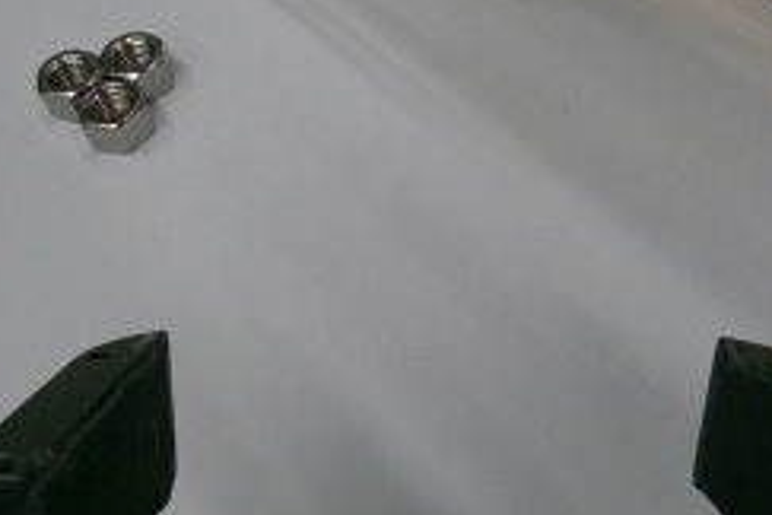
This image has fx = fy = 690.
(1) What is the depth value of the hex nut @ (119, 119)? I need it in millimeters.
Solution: approximately 220mm
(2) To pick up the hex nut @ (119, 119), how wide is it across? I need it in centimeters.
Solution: approximately 2.0cm
